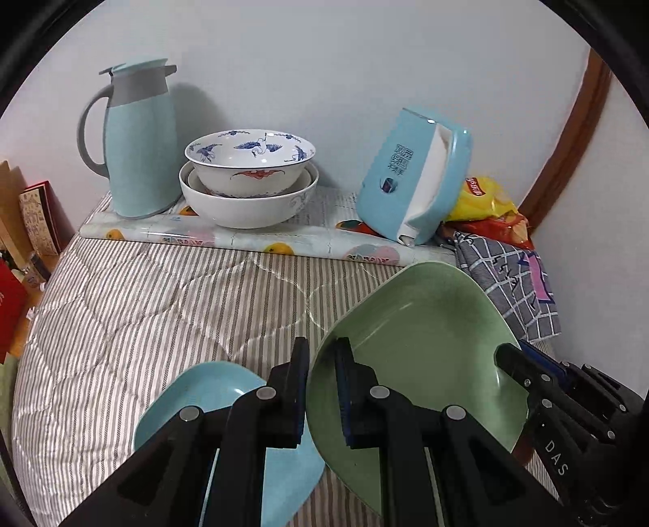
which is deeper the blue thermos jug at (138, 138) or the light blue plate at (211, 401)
The blue thermos jug
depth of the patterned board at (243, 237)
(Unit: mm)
297mm
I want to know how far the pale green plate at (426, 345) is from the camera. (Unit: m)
0.145m
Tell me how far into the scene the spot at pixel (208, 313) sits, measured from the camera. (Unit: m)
0.248m
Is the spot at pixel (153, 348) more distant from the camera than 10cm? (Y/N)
Y
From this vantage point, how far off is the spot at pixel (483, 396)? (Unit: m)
0.134m
